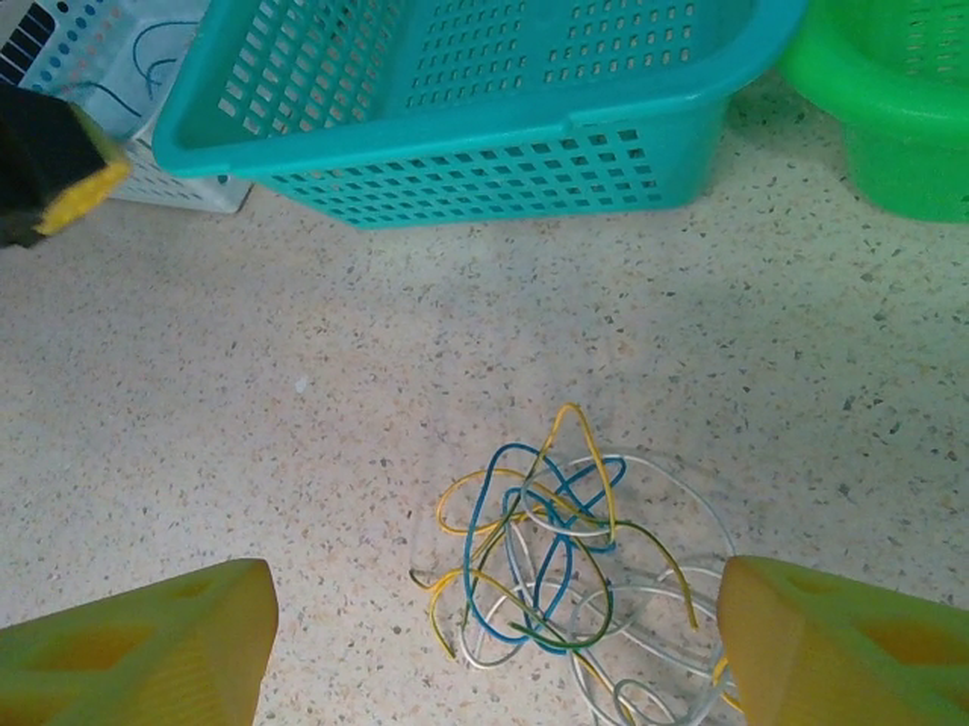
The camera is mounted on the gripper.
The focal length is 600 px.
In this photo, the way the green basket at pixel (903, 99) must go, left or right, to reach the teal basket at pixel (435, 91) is left.
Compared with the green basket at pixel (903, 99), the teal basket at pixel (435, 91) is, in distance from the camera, farther.
